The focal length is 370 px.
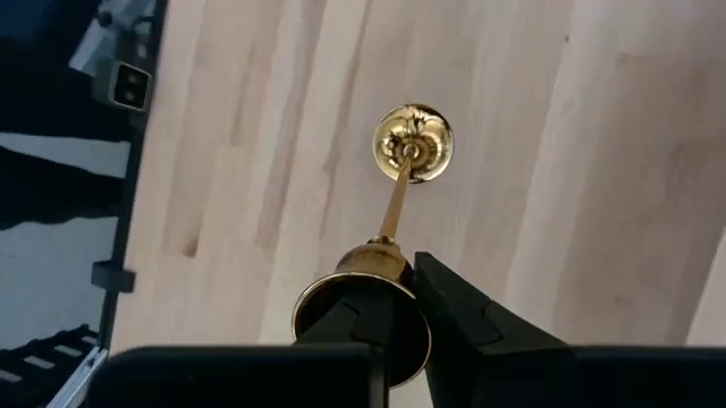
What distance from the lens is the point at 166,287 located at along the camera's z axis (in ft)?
1.40

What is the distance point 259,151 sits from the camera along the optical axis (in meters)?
0.40

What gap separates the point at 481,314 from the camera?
0.07m

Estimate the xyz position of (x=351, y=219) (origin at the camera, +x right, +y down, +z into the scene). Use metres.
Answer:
(-0.015, 0.012, 0.380)

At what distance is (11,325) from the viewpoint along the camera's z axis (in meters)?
0.47

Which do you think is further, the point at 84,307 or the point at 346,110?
the point at 84,307

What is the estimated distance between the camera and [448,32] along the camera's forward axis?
14.02 inches

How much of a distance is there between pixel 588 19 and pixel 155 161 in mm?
469

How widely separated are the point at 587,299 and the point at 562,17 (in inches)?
10.35

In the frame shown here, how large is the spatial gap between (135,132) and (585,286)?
507 millimetres

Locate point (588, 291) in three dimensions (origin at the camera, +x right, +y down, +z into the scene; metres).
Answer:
(0.207, 0.078, 0.339)

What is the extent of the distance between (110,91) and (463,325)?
1.435 ft

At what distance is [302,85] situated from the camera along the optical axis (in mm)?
386

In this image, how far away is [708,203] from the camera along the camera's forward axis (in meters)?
0.32

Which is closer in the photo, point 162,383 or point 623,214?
point 162,383

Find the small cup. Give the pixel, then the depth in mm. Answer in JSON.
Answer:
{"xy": [365, 266], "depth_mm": 87}

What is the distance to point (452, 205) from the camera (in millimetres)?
361
